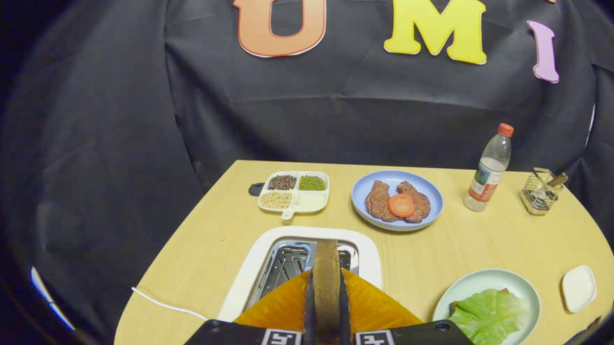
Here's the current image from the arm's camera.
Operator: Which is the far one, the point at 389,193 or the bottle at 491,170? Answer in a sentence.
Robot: Of the point at 389,193 and the bottle at 491,170, the one sitting further away is the point at 389,193.
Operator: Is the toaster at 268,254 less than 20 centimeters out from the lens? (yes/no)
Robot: No.
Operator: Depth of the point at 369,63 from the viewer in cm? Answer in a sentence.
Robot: The estimated depth of the point at 369,63 from the camera is 59.2 centimeters.
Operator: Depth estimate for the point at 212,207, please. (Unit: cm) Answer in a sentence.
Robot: Seen from the camera, the point at 212,207 lies at a depth of 50.8 centimeters.
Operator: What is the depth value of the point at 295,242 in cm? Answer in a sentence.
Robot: Looking through the camera, the point at 295,242 is about 37.4 centimeters away.
